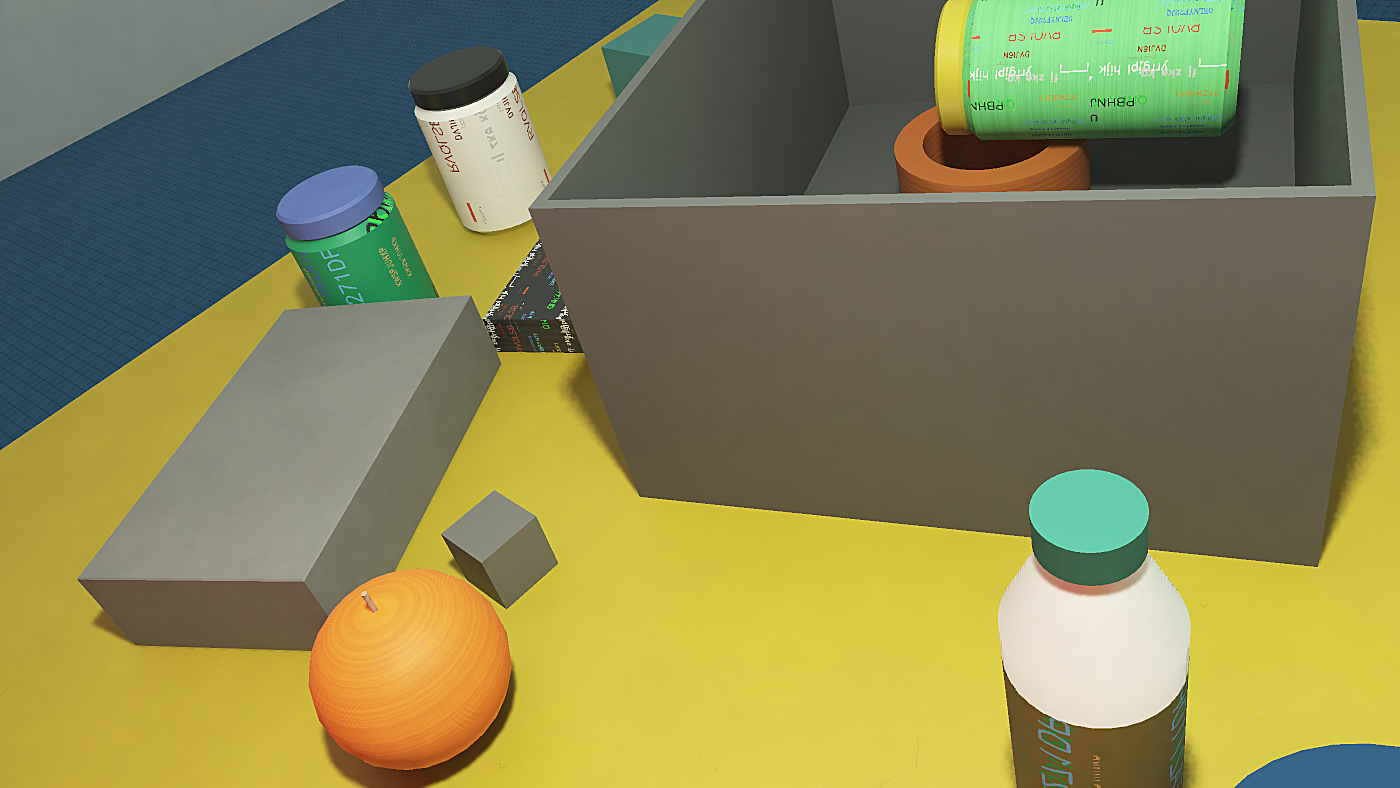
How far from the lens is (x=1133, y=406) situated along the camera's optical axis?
1.391 feet

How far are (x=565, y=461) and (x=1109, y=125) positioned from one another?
335 millimetres

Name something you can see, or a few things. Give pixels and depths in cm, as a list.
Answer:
- box [298, 477]: 56.0 cm

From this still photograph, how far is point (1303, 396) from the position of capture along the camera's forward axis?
39.6 cm

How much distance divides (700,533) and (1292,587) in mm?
250

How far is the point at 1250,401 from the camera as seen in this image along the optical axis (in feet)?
1.327

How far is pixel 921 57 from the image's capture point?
78.4 centimetres

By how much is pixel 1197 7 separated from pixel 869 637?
0.346 m

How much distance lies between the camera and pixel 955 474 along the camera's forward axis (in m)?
0.481

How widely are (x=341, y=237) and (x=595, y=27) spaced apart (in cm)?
258.7

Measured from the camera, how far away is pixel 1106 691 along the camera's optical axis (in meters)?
0.308

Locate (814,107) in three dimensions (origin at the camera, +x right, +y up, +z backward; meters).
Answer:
(0.076, 0.191, -0.758)

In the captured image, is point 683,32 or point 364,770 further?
point 683,32

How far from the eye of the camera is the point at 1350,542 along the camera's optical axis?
0.450 metres

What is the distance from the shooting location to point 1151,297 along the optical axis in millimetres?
390

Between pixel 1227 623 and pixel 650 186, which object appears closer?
pixel 1227 623

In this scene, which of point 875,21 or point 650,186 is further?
point 875,21

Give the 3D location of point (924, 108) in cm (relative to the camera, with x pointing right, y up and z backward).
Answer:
(15.8, 20.1, -79.8)
